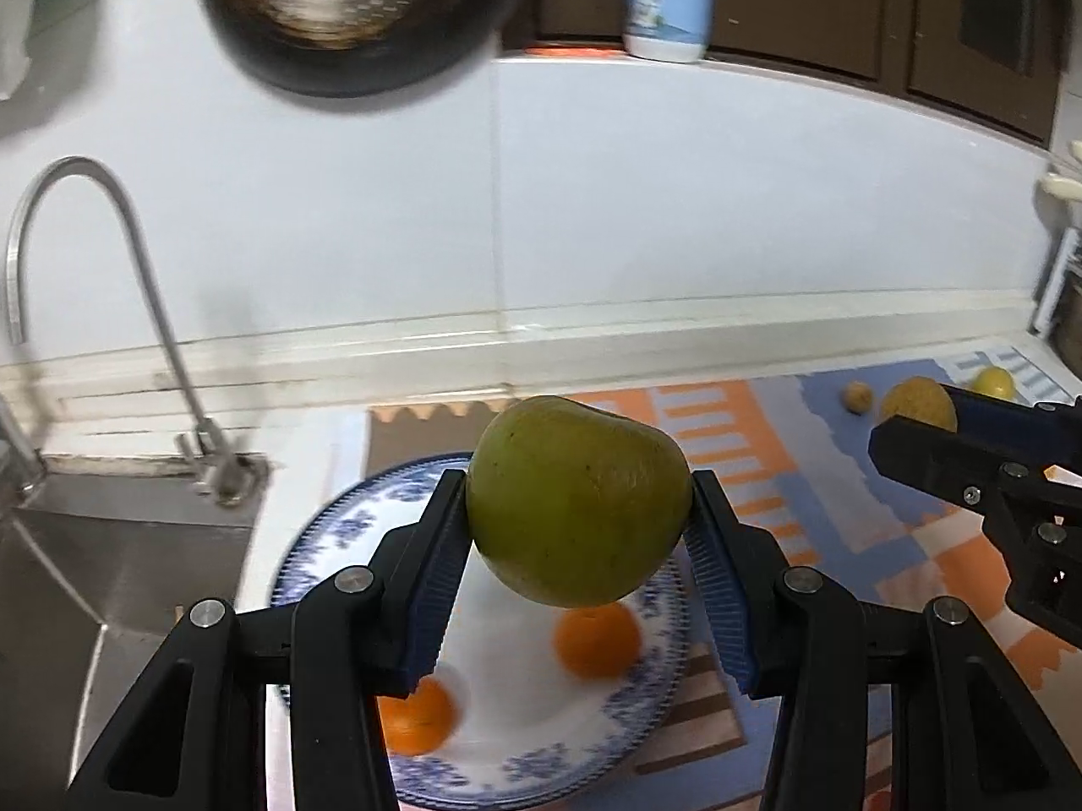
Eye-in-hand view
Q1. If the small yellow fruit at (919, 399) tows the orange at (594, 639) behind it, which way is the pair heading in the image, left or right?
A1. right

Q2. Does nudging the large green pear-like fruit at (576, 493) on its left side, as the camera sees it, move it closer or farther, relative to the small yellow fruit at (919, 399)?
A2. closer

